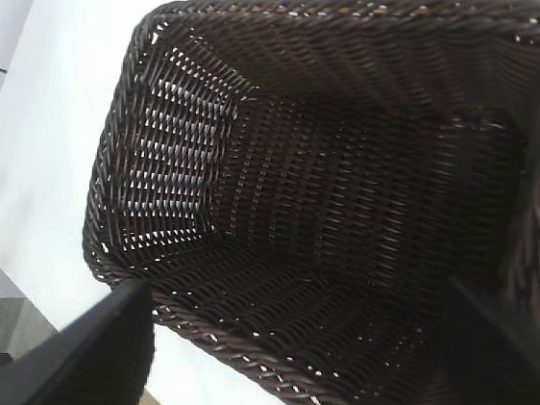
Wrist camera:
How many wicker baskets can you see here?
There is one wicker basket.
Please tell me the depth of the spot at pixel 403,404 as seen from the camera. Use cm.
Approx. 22.3cm.
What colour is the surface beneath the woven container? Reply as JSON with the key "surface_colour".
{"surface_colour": "white"}
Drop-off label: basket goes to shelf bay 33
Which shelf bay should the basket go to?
Shelf bay 33
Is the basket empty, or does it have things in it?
It looks empty
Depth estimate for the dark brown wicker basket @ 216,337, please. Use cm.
Approx. 27.0cm.
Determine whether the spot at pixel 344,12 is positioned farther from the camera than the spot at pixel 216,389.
No.
